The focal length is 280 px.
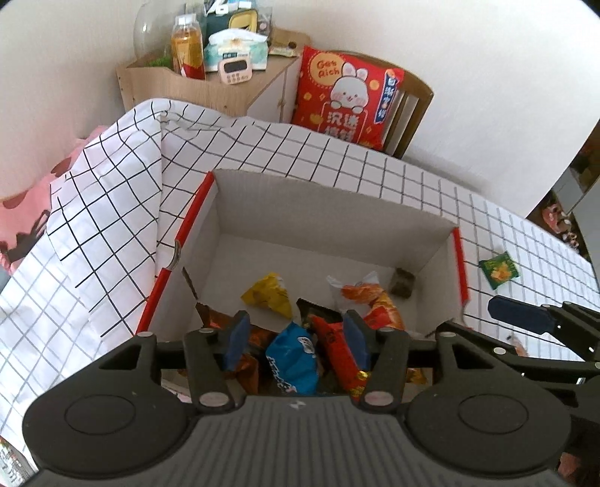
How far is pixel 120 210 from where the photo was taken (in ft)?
1.13

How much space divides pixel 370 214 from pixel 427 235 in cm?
7.3

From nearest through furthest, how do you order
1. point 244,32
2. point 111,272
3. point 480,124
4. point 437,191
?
point 111,272, point 437,191, point 244,32, point 480,124

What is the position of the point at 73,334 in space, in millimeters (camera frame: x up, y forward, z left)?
(-101, 245, 268)

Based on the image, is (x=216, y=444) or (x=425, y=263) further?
(x=425, y=263)

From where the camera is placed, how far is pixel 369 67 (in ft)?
2.50

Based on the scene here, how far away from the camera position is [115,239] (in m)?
0.32

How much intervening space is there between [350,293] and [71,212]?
0.39 m

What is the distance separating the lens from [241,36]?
1.759 ft

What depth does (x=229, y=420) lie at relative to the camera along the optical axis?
0.05 m

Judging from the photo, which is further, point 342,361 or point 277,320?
point 277,320

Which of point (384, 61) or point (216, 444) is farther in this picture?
point (384, 61)

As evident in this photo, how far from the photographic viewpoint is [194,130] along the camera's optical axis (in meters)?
0.45

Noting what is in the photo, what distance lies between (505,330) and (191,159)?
1.859 ft

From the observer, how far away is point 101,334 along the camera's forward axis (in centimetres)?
25.0

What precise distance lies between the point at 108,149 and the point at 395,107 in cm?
91.2

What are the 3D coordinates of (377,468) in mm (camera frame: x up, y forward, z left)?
(-41, 40, -15)

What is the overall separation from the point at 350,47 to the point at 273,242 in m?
0.88

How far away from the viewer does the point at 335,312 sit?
0.30 m

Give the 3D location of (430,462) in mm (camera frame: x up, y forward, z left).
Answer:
(-41, 38, -26)

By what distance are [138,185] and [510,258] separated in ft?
2.04

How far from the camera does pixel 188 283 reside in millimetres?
259

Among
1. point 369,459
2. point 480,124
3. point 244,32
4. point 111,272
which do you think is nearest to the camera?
point 369,459
